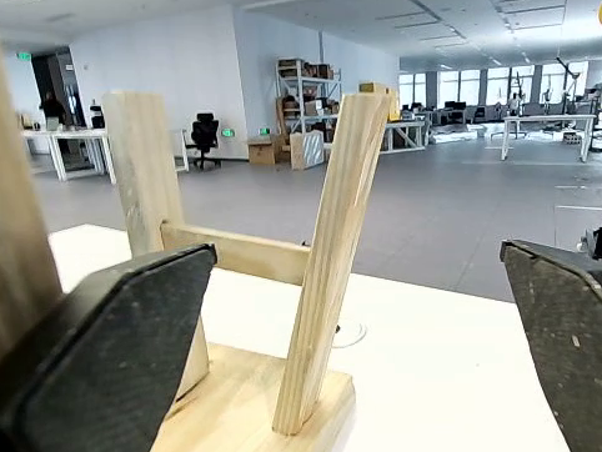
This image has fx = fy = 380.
Between point 123,195 and point 467,329, what's closest to the camera?
Answer:
Point 123,195.
Measured from the camera, is point 216,385 farther than point 277,270?
Answer:
Yep.
Distance of point 166,227 from the lens? Roughly is fine.
Answer:
27 cm.
What's the camera's distance to point 337,301? Roughly is fine.
Answer:
24 cm.
Camera-to-point 171,280 range? Roughly is fine.
Answer:
8 cm.
